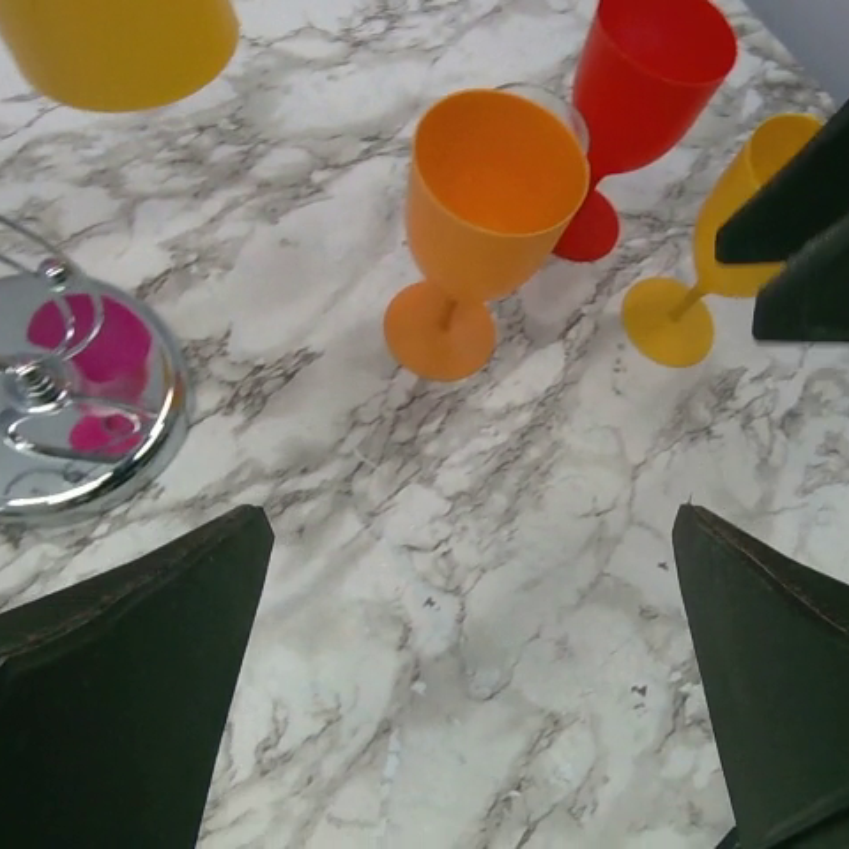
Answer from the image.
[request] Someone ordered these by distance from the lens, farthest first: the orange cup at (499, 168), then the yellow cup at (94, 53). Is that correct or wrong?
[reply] correct
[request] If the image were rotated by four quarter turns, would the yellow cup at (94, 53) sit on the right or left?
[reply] left
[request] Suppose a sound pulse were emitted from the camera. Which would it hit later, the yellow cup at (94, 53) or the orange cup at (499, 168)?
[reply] the orange cup
